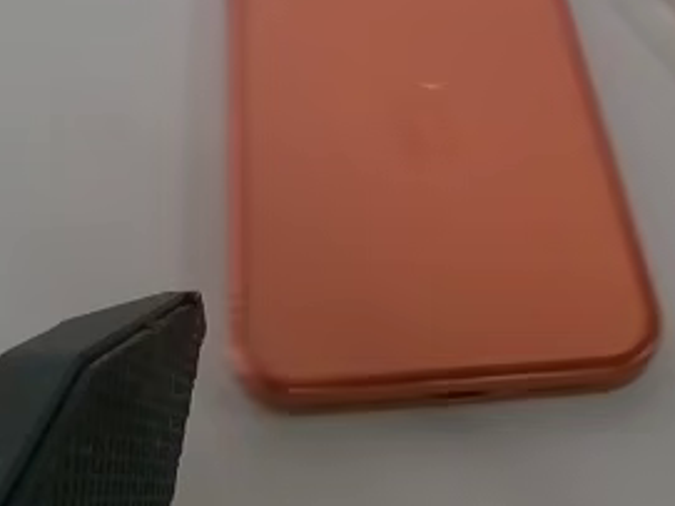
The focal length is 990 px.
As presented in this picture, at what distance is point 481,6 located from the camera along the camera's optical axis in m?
0.218

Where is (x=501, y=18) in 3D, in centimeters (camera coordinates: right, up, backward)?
(3.6, 5.2, -21.6)

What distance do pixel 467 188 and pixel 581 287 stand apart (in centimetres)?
3.0

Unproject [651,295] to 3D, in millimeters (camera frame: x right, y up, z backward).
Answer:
(56, -7, -172)

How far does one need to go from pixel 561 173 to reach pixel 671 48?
0.192 feet

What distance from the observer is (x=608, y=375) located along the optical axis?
0.163 metres

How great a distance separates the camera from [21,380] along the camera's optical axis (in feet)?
0.252

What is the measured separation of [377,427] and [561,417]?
0.102 ft

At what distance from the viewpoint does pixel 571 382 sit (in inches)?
6.40

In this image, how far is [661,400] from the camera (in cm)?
16.6

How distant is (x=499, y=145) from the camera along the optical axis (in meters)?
0.192

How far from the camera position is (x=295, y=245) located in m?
0.175

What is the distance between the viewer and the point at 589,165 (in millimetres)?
189

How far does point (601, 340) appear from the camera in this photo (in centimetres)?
16.4

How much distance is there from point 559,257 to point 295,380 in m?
0.053

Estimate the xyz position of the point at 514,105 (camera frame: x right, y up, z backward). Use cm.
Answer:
(3.6, 3.0, -19.9)
